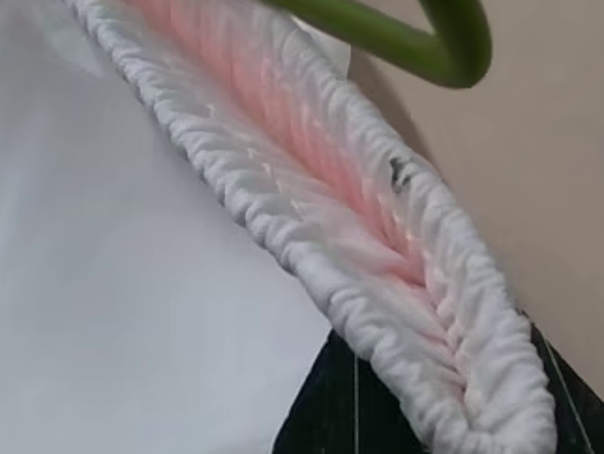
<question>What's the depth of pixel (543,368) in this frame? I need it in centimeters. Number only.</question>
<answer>6.4</answer>
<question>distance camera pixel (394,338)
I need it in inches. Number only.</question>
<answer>2.5</answer>
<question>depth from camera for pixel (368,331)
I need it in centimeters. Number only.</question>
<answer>6.4</answer>
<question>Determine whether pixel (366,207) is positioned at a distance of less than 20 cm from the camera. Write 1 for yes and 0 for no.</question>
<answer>1</answer>
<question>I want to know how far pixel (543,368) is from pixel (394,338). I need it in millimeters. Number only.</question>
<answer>14</answer>
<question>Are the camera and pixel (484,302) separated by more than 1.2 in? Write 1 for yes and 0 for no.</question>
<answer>1</answer>
